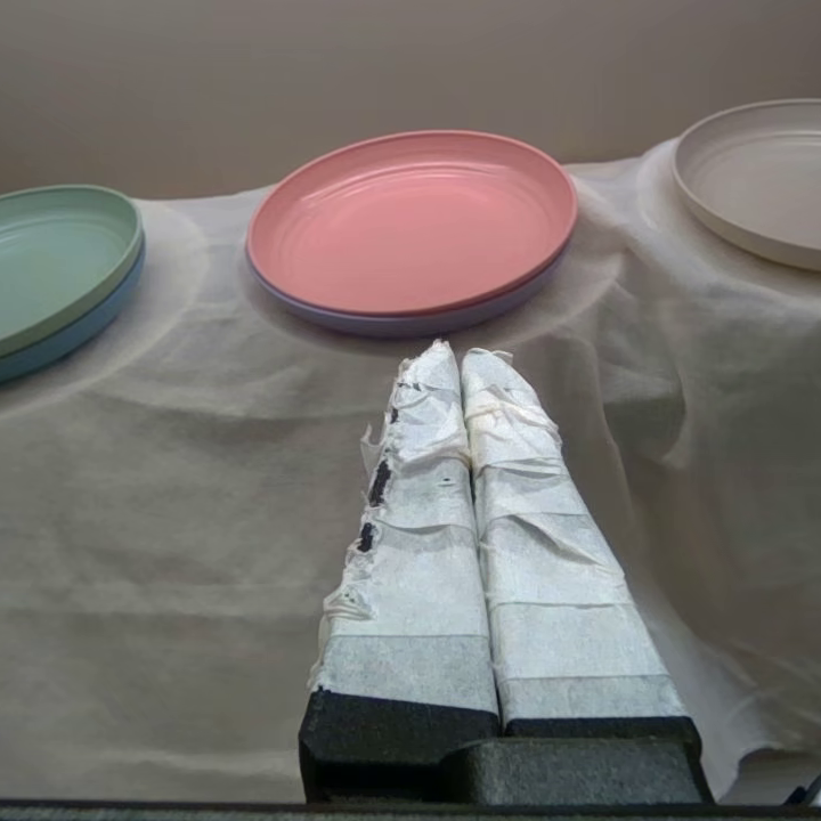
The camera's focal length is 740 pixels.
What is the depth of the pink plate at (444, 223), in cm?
45.2
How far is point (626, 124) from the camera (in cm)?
63.9
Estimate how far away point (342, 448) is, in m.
0.382
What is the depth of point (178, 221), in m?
0.525
